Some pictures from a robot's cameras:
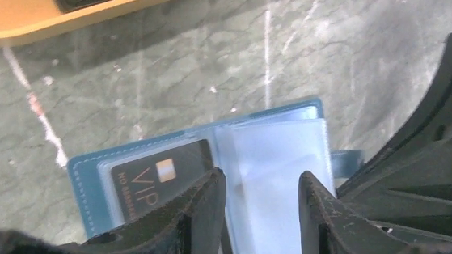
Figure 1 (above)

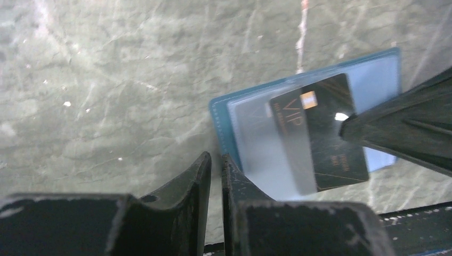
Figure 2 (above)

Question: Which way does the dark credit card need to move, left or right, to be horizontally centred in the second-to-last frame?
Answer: right

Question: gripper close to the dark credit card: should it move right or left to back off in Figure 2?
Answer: left

